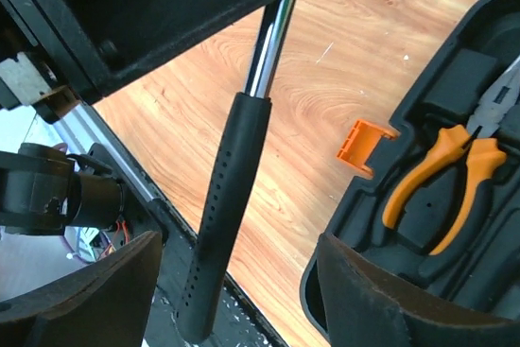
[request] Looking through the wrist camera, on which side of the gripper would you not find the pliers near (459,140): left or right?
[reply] Left
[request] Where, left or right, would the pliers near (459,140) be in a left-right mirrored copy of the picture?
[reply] Left
